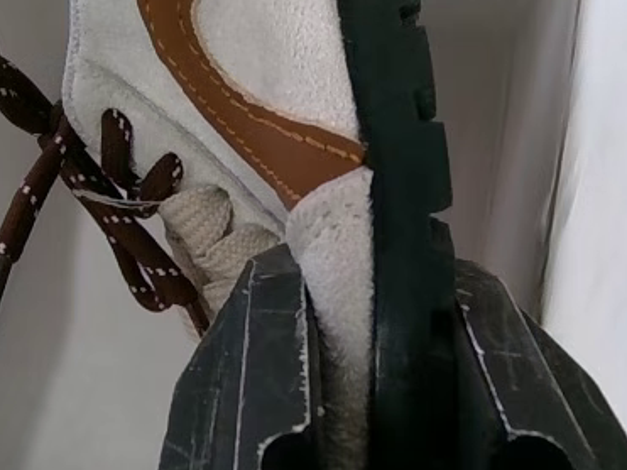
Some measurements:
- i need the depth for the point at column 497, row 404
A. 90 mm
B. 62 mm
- B
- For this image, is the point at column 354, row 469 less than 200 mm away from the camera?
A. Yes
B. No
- A
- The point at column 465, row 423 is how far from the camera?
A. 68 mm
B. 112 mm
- A
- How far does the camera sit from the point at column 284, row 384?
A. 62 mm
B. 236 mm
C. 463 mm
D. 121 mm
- A
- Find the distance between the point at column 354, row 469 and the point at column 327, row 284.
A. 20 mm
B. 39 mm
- A
